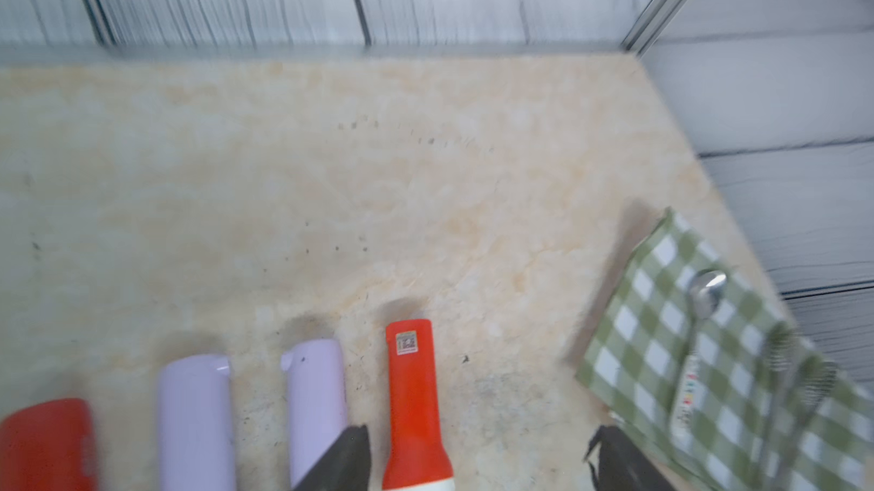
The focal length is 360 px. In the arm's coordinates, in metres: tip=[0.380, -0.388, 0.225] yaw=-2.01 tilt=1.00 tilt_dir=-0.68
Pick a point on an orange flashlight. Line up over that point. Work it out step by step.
Orange flashlight: pixel (412, 405)
Spot straight below the gripper: (376, 437)
Gap right in the image ≈ 0.019 m
Gap up in the image ≈ 0.019 m
Image right, in the arm's axes = (cos(yaw), sin(yaw)) = (cos(-2.01), sin(-2.01)) = (-0.425, -0.905)
Image up, in the arm's axes = (-sin(yaw), cos(yaw)) = (0.905, -0.425)
Move = gap right · image right + gap up · image up = 0.019 · (-0.425, -0.905) + 0.019 · (0.905, -0.425) = (0.009, -0.025) m
Target = tip + move = (0.380, -0.388) + (0.009, -0.025) = (0.389, -0.413) m
Length of the move = √(0.009² + (-0.025)²) = 0.027 m
Already lined up (within 0.02 m)? 0.027 ≥ 0.02, so no
